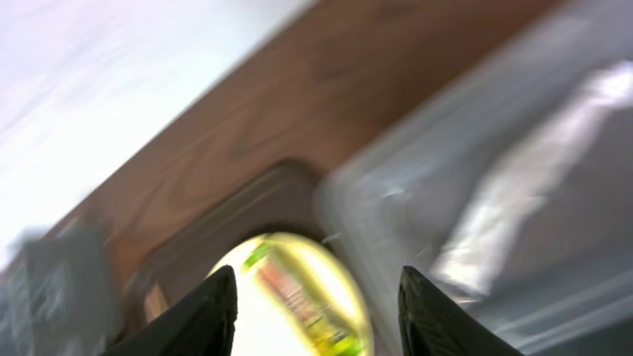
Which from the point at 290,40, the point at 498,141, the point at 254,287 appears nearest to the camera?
the point at 498,141

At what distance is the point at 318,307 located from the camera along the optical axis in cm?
29.2

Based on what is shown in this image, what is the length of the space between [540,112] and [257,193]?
0.270 m

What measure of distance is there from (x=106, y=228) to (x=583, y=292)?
54.1 centimetres

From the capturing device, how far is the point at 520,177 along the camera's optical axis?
251 mm

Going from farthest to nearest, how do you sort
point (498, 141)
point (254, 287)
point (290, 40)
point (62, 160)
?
point (62, 160)
point (290, 40)
point (254, 287)
point (498, 141)

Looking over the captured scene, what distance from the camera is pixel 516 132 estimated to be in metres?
0.258

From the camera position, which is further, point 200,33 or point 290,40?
point 290,40

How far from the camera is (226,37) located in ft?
1.155

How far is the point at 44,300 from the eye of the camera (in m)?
0.357

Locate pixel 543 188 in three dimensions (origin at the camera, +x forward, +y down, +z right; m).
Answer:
(0.243, 0.009, 0.175)

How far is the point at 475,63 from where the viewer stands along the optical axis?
28.3 cm

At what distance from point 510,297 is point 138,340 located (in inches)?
10.26

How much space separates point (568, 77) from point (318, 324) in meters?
0.290

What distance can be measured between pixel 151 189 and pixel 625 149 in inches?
19.22

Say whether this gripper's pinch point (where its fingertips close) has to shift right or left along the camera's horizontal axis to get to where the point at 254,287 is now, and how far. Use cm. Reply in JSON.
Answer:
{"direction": "left", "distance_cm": 6.0}

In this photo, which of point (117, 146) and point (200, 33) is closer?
point (200, 33)

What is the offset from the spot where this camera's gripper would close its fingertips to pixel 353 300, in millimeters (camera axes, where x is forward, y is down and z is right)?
(186, 73, 35)

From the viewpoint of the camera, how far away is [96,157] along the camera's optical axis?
0.428 metres

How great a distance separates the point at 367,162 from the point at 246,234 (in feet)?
0.500

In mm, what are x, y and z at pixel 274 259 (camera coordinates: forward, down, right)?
(316, 82, -38)

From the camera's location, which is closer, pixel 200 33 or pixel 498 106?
pixel 498 106

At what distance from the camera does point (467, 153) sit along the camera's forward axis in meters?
0.271

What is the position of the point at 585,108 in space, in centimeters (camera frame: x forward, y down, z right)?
(24.1, -5.2, 20.6)

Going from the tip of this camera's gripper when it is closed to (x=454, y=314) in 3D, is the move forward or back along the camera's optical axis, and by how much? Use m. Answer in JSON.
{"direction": "back", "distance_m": 0.027}

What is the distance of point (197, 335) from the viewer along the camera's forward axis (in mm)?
75

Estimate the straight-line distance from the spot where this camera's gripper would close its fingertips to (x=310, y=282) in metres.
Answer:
0.215
